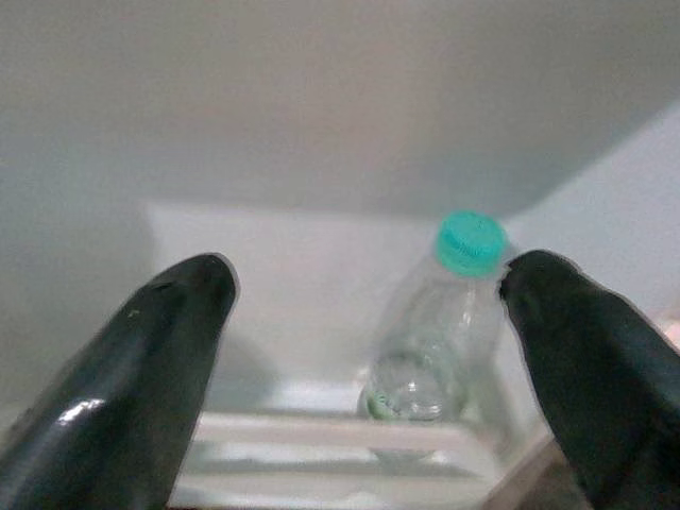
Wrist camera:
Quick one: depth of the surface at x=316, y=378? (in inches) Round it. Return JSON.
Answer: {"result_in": 12}
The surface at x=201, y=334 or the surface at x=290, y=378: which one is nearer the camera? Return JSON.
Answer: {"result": "surface at x=201, y=334"}
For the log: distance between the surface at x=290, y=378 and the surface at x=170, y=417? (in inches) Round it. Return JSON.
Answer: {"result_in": 9}
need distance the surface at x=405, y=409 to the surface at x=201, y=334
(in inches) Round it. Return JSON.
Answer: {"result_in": 9}
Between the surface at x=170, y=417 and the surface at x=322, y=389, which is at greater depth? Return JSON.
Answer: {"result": "surface at x=322, y=389"}
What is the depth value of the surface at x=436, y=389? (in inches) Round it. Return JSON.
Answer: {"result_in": 10}
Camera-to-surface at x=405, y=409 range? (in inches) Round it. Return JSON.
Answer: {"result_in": 10}
